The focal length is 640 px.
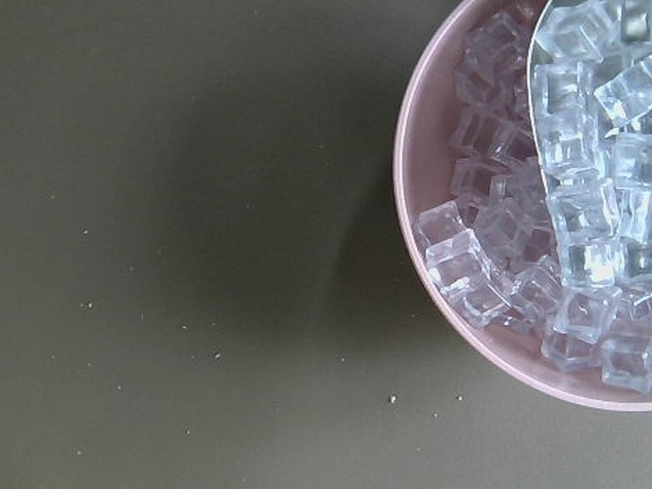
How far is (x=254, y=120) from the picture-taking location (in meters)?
0.36

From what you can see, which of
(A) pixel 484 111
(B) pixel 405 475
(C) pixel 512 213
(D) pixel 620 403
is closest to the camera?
(D) pixel 620 403

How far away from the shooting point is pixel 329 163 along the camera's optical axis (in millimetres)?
361

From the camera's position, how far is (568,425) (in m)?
0.35

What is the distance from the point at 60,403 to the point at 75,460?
3.1 centimetres

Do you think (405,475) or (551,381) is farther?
(405,475)

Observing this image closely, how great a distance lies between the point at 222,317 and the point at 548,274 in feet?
0.57

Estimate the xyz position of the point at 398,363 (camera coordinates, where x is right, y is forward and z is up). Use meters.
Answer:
(0.040, 0.354, -0.066)

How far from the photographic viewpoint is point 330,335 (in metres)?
0.35

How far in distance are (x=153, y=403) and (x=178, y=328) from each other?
42 millimetres

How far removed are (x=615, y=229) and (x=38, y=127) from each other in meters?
0.30

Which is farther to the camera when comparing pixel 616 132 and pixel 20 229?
pixel 20 229

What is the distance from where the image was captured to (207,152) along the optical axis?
360 mm

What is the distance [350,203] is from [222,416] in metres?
0.14

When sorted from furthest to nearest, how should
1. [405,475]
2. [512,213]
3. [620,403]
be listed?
[405,475], [512,213], [620,403]

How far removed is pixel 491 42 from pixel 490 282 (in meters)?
0.11

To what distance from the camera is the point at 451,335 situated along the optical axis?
35.6 cm

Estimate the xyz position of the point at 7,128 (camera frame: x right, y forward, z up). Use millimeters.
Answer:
(-173, 359, 63)

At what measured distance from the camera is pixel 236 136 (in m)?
0.36

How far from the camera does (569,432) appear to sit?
353 mm

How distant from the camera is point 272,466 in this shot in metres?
0.35

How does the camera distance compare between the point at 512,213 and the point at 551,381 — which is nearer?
the point at 551,381

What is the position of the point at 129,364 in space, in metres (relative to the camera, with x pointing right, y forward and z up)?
(-0.106, 0.351, -0.065)
